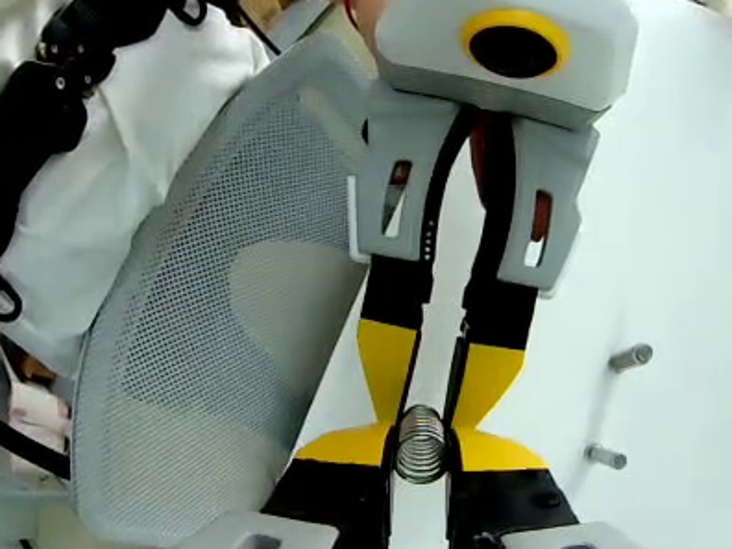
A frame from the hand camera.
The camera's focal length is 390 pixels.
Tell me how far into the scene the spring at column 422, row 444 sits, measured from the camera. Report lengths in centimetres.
11 cm
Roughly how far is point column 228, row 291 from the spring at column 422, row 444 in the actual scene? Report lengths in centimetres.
22 cm
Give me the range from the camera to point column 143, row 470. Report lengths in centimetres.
23 cm
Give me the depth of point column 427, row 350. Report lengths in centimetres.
30 cm
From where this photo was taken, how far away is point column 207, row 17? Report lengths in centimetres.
22 cm
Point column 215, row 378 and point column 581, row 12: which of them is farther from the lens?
point column 215, row 378
